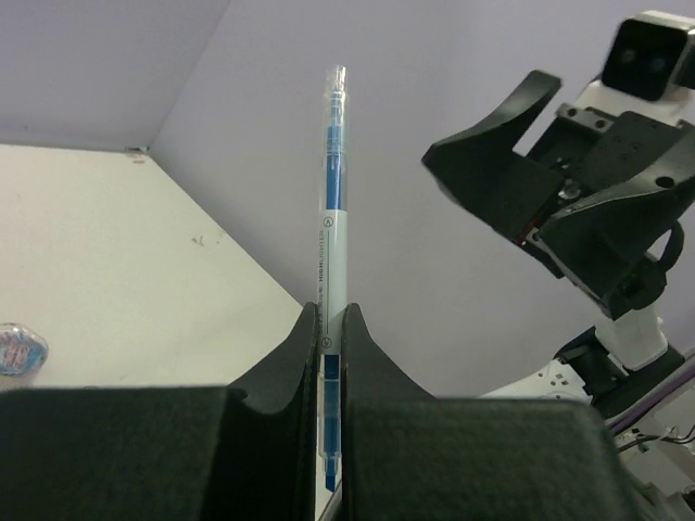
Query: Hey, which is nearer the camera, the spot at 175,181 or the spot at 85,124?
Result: That's the spot at 85,124.
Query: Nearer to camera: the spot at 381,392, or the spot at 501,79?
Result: The spot at 381,392 is closer.
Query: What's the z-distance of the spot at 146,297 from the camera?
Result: The spot at 146,297 sits about 58.4 centimetres away.
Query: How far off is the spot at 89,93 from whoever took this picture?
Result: Roughly 72.8 centimetres from the viewpoint.
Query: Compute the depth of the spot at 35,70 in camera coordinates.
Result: Somewhere near 63.3 centimetres.
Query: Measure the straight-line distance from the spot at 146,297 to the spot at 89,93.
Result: Close to 41.0 centimetres.
